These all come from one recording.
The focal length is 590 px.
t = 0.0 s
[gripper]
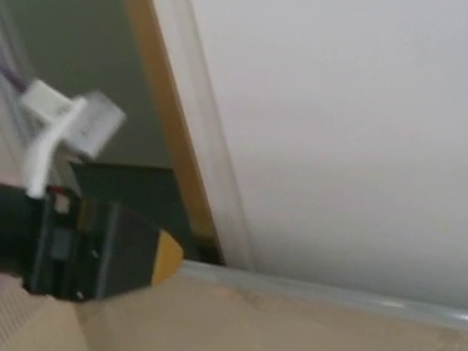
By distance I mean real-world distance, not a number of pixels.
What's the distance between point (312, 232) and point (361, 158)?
161 millimetres.
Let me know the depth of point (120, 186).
3242 millimetres.
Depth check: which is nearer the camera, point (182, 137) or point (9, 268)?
Point (9, 268).
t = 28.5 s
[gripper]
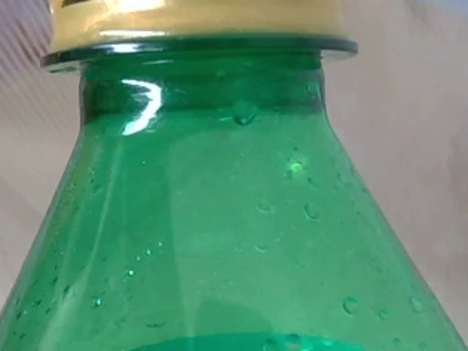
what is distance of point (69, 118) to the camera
430 millimetres.
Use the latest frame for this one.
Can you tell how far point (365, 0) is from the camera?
671 millimetres.
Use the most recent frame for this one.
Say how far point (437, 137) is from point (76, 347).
524 millimetres.
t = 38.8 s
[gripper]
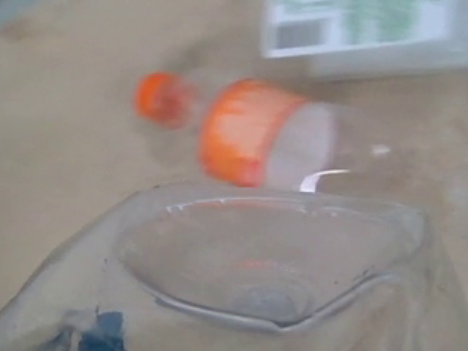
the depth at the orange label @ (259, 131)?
273 millimetres.
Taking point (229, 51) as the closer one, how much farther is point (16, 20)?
147 millimetres.
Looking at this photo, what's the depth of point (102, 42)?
443 millimetres.
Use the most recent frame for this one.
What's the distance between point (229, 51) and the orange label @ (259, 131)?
113 millimetres.
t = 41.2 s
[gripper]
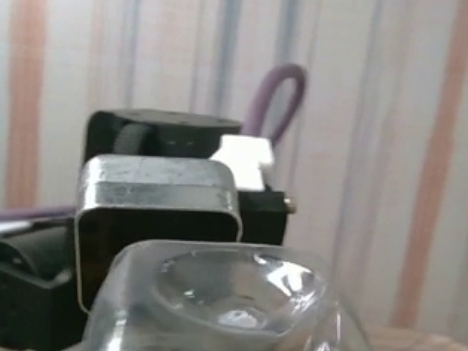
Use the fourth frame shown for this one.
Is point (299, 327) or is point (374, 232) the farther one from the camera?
Point (374, 232).
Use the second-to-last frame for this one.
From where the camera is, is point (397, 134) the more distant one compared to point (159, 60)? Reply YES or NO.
NO.
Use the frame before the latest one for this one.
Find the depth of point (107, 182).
414 millimetres.
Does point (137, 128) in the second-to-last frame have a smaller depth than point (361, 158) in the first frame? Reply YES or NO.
YES.
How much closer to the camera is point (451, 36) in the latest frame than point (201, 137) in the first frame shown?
153 millimetres.
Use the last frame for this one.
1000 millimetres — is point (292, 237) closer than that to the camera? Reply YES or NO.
YES.
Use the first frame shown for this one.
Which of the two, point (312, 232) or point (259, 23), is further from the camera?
Point (312, 232).
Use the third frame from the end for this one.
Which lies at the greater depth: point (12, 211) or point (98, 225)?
Point (12, 211).
